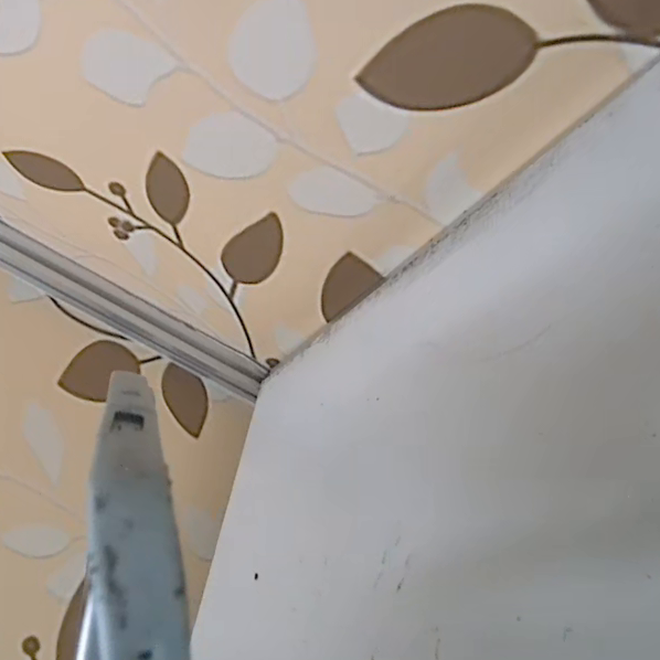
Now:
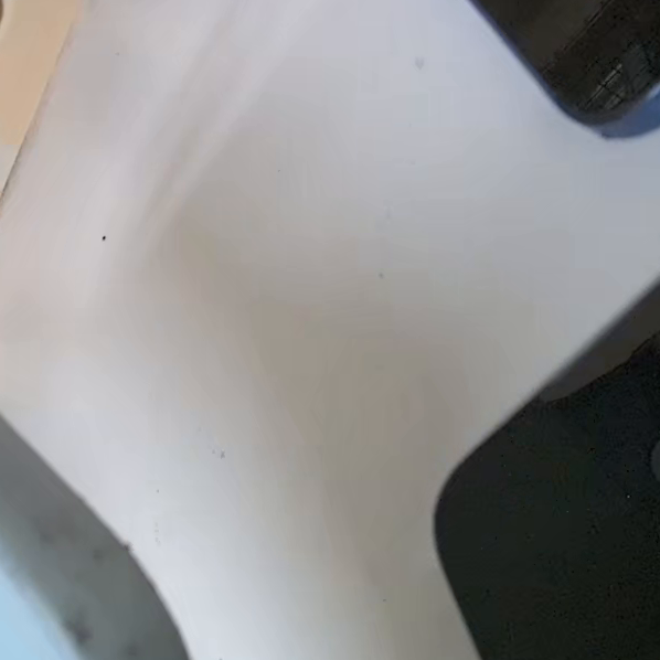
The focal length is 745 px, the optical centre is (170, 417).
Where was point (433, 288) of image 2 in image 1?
out of view
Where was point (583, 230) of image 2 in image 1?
out of view
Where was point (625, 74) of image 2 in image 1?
out of view
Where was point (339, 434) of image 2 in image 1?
out of view
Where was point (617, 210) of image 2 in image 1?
out of view
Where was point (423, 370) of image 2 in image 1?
out of view
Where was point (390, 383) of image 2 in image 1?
out of view
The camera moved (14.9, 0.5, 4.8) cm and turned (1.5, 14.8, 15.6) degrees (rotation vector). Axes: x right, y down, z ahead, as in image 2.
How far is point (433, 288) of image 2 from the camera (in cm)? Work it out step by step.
Match in image 1: out of view, so can't triangulate
Estimated depth ≈ 13.9 cm
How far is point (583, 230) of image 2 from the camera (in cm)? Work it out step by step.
Match in image 1: out of view, so can't triangulate
Estimated depth ≈ 11.4 cm
